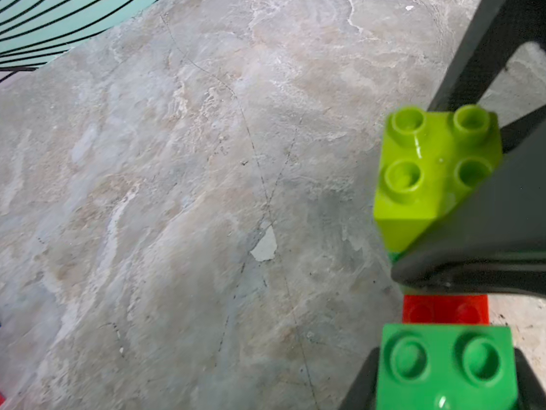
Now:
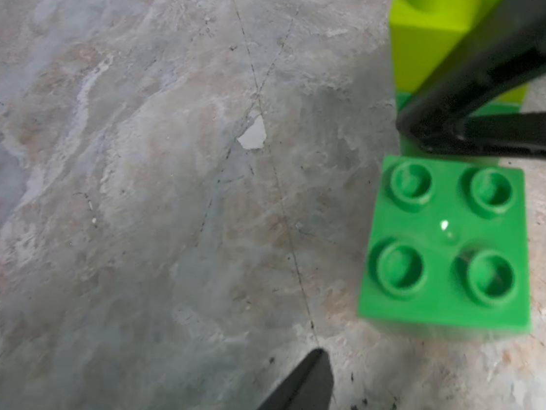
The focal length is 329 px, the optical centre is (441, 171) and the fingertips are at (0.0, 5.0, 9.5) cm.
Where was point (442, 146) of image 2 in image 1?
[434, 288]
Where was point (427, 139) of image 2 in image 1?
[421, 285]
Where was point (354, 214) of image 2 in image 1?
[361, 317]
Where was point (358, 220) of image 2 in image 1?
[366, 323]
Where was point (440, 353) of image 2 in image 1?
out of view
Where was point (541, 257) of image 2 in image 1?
out of view
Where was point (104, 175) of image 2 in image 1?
[131, 303]
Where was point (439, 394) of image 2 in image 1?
out of view
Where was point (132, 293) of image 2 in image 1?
out of view
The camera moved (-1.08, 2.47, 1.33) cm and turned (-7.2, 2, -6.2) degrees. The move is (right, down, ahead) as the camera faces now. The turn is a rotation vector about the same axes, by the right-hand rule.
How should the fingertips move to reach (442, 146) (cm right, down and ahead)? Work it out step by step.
Same point in image 1: (434, 288)
Lens distortion: small, but non-square pixels can throw off triangulation
Depth by eye ~ 8.4 cm
Right of the camera = (x - centre x) * depth / focal length = (442 - 441) * 8.4 / 329 = 0.0 cm
Down from the camera = (y - centre y) * depth / focal length = (146 - 171) * 8.4 / 329 = -0.6 cm
Offset = (right, down, depth) - fingertips = (0.0, -0.6, 8.4) - (0.0, 5.0, 9.5) = (0.0, -5.6, -1.1) cm
Would the fingertips close on that exact spot? no
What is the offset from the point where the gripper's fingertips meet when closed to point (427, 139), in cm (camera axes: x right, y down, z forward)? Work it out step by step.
Same point in image 1: (421, 285)
Lens distortion: small, but non-square pixels can throw off triangulation
Depth by eye ~ 8.3 cm
Right of the camera = (x - centre x) * depth / focal length = (427 - 441) * 8.3 / 329 = -0.4 cm
Down from the camera = (y - centre y) * depth / focal length = (139 - 171) * 8.3 / 329 = -0.8 cm
Offset = (right, down, depth) - fingertips = (-0.4, -0.8, 8.3) - (0.0, 5.0, 9.5) = (-0.4, -5.8, -1.2) cm
Would the fingertips close on that exact spot? no
